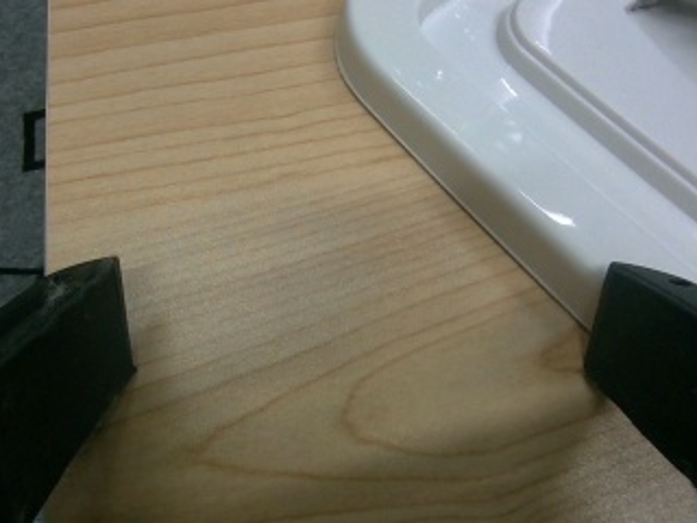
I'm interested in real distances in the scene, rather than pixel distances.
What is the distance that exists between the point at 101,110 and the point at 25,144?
864 millimetres

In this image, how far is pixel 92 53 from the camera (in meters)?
0.13

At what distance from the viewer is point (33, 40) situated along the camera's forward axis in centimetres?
90.3

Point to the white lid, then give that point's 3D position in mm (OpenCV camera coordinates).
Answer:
[552,177], at (43, -18, 105)

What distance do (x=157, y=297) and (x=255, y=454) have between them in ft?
0.13

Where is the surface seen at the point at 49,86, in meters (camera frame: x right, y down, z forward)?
(-0.083, -0.048, 0.124)

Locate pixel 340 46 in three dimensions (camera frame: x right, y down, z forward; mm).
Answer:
(-2, -57, 126)

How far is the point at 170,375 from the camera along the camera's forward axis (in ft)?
0.31

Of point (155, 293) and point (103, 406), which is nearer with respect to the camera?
point (103, 406)

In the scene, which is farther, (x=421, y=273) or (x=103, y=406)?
(x=421, y=273)

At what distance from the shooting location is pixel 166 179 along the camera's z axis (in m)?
0.11

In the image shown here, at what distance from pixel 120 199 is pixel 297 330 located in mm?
54

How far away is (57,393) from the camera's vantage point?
0.06m

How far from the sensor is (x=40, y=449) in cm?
5.9

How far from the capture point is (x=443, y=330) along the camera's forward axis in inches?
4.05

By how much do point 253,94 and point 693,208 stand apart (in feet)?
0.36

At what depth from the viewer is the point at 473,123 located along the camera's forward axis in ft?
0.36

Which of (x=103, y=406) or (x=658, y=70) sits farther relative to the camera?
(x=658, y=70)
